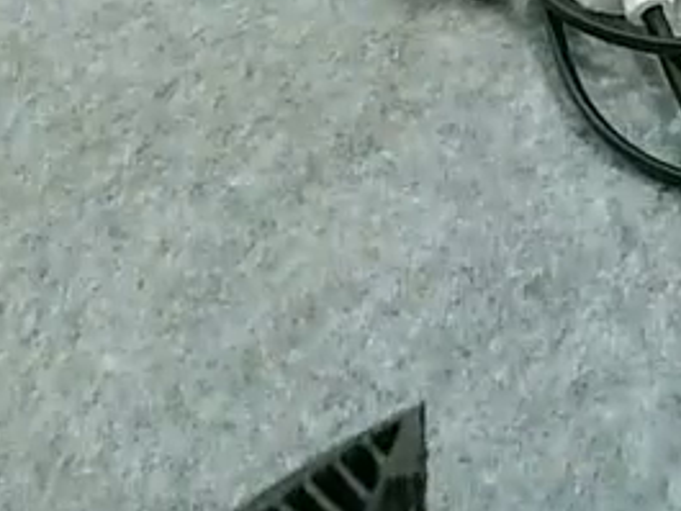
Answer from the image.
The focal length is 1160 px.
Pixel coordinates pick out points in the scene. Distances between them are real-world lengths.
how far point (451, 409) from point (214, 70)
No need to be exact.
13 centimetres

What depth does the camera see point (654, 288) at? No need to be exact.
21 centimetres

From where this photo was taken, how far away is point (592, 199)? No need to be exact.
23 centimetres

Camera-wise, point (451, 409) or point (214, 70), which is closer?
point (451, 409)

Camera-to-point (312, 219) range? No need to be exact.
26 centimetres

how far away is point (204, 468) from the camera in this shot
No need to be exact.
25 centimetres

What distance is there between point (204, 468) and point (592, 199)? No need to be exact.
10 centimetres

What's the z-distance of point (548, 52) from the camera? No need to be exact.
25 centimetres

